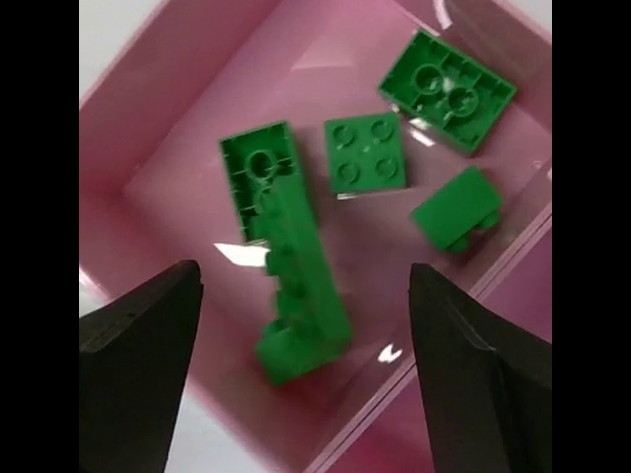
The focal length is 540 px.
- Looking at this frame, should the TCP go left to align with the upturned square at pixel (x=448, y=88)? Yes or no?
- No
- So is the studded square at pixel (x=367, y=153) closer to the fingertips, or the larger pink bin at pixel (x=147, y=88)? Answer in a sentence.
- The hand is nearer to either the studded square at pixel (x=367, y=153) or the larger pink bin at pixel (x=147, y=88), and that one is the studded square.
